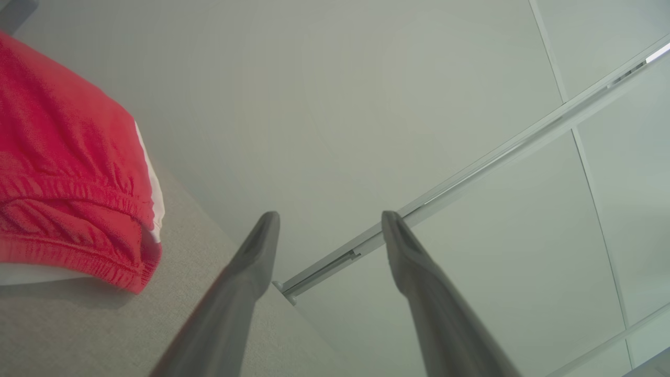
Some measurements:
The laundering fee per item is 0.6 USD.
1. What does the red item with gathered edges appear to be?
It appears to be a folded garment.
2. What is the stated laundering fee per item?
0.6 USD
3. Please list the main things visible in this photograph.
Red garment, beige surface, ceiling panels, metal rail, gripper fingers
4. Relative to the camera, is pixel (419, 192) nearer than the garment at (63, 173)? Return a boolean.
False
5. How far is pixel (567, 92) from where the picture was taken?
0.689 m
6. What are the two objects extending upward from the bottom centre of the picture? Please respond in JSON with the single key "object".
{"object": "gripper fingers"}
